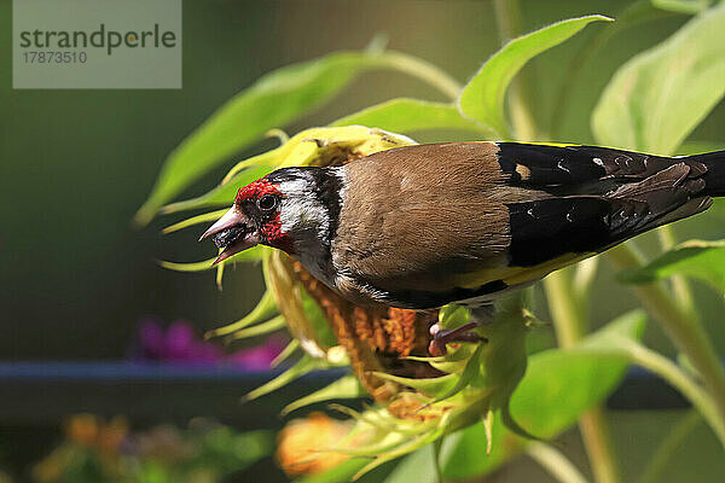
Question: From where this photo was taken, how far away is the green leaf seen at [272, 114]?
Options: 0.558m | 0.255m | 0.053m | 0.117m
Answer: 0.255m

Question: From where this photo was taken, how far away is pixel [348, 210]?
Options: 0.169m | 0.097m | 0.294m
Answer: 0.169m

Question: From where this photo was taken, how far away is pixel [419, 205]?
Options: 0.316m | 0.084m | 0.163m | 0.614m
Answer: 0.163m

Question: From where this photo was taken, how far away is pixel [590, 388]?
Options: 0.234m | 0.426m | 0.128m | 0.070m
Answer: 0.234m

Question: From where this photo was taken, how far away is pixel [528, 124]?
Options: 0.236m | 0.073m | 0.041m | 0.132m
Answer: 0.236m

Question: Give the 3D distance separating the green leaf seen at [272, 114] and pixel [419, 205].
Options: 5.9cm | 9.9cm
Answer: 9.9cm

